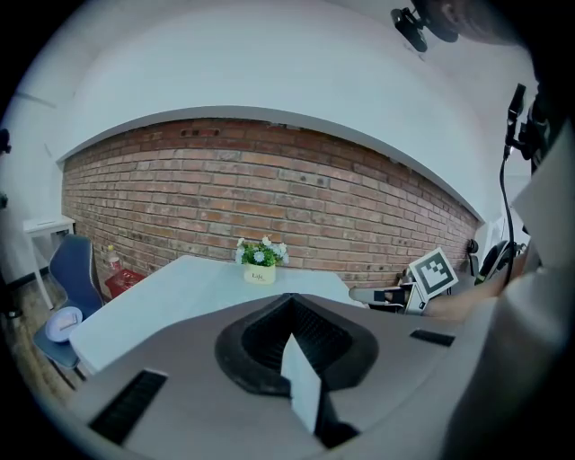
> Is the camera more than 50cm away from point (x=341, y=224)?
Yes.
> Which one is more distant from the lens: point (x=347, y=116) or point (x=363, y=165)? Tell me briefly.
That would be point (x=363, y=165).
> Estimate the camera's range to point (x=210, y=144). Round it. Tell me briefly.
The depth is 53cm.
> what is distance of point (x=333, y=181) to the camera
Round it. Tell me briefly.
It's roughly 61cm from the lens.
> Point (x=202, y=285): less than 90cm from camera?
Yes.
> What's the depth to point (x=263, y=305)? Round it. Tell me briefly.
I'd estimate 9cm.
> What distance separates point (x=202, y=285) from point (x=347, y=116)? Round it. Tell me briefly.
roughly 85cm
